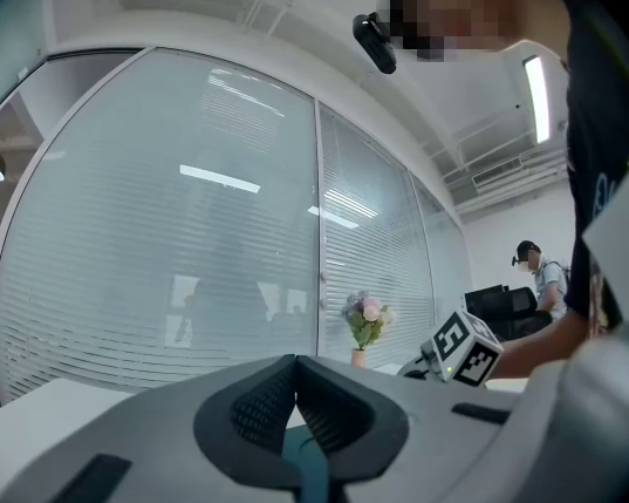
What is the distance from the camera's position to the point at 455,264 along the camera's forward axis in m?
1.878

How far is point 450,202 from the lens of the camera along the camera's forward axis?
102.15 inches

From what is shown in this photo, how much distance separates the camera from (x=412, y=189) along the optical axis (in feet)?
4.986

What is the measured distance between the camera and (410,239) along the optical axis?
1.194 meters

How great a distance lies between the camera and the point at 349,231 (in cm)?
81.3

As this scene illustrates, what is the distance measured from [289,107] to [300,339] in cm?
114.0

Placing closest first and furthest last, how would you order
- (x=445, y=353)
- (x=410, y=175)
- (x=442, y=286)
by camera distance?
(x=445, y=353)
(x=442, y=286)
(x=410, y=175)

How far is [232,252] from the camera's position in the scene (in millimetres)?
489

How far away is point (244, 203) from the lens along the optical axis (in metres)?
0.550

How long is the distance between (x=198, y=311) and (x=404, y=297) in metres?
1.033

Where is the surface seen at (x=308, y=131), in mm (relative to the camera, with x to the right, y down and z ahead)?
(-19, -637, 857)

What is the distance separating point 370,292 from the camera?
798mm

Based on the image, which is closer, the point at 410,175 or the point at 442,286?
the point at 442,286

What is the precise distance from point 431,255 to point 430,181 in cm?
129.1

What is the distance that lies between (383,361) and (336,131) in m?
1.334

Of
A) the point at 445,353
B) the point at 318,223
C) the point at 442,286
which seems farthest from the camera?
the point at 442,286

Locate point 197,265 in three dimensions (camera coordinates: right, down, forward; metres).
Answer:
(-0.319, 0.034, 0.421)

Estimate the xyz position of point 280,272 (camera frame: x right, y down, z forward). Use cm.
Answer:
(-11.0, 6.8, 56.1)

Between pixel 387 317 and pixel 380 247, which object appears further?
pixel 380 247

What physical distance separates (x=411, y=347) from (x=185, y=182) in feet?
4.460

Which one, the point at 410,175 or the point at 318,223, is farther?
the point at 410,175

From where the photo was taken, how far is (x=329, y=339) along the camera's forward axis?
1.955 ft

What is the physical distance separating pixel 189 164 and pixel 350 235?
2.283ft
